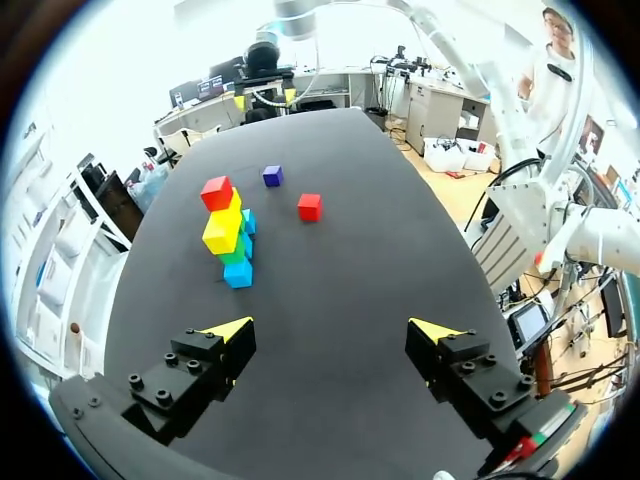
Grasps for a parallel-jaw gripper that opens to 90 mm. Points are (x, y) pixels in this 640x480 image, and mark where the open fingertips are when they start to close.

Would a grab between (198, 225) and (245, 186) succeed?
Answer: Yes

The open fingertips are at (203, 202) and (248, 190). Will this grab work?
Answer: Yes

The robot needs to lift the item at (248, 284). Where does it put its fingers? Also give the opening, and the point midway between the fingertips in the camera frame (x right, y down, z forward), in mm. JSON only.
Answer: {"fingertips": [[197, 215], [245, 206]], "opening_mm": 73, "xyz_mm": [-138, -42, 236]}

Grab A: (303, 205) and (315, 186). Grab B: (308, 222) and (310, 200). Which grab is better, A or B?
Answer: B

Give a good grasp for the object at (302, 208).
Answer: [[295, 209], [327, 212]]

